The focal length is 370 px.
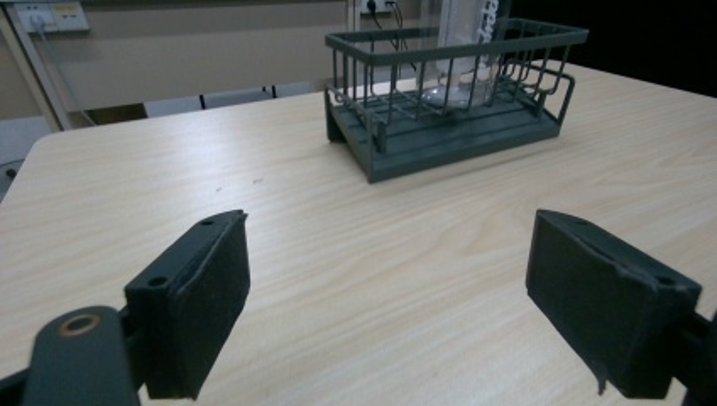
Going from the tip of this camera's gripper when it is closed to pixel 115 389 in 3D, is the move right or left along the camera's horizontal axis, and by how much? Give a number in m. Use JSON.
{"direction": "left", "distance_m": 0.040}

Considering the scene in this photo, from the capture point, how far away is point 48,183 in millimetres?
304

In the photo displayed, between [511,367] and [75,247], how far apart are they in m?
0.267

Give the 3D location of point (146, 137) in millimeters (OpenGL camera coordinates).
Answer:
(-224, 69, -385)

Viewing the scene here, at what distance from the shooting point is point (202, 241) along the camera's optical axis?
8.0 cm

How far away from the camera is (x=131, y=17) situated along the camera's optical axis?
1311 millimetres

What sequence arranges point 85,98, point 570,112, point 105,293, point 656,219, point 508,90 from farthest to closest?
point 85,98
point 570,112
point 508,90
point 656,219
point 105,293

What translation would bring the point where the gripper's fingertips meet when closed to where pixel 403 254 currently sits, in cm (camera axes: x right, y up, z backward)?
(1.9, -2.5, -12.1)

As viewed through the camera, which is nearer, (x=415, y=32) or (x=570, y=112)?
(x=415, y=32)

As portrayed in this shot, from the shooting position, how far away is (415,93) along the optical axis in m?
0.368

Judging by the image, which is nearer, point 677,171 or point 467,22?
point 467,22

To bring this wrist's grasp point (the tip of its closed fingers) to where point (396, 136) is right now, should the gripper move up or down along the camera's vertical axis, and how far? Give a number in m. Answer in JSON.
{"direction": "up", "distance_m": 0.068}

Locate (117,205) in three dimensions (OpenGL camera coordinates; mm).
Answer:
(-182, -2, -275)

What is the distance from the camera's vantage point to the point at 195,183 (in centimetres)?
30.6

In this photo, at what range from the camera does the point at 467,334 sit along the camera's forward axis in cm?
18.6

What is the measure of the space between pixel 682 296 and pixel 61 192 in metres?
0.373

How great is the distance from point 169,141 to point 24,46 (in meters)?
1.286

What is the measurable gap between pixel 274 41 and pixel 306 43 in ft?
0.493

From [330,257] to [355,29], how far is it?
1689 mm

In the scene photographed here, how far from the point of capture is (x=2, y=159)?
5.049 feet

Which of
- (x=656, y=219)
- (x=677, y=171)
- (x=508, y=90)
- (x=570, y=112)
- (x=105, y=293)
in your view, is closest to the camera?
(x=105, y=293)

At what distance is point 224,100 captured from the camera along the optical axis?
2.442 meters

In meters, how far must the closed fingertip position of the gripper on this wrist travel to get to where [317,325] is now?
0.098

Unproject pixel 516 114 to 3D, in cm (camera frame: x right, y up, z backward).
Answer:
(16.6, 9.4, -38.5)

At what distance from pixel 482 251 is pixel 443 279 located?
3.9 centimetres

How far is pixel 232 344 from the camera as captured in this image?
0.180 meters
